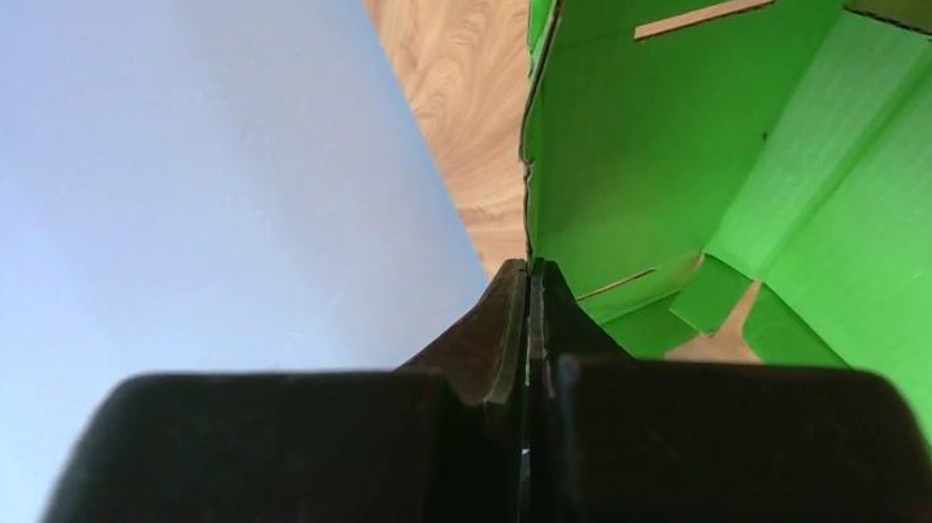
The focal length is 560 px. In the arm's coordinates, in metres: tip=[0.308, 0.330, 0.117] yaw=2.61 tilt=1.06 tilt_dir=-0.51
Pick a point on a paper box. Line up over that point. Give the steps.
Paper box: at (892, 225)
Spot straight below the gripper: (657, 203)
Gap right in the picture: about 0.039 m
Gap up in the picture: about 0.000 m
Picture right, in the arm's axes = (cos(yaw), sin(yaw)) = (cos(2.61), sin(2.61)) = (-0.862, 0.507)
Picture up, in the arm's axes = (-sin(yaw), cos(yaw)) = (-0.507, -0.862)
Move = gap right * picture right + gap up * picture up = 0.039 * (-0.862, 0.507) + 0.000 * (-0.507, -0.862) = (-0.034, 0.020) m
Target = tip + move = (0.308, 0.330) + (-0.034, 0.020) = (0.274, 0.350) m
Distance to move = sqrt((-0.034)^2 + 0.020^2) = 0.039 m
Lined up before the move (within 0.02 m)? 0.039 >= 0.02, so no
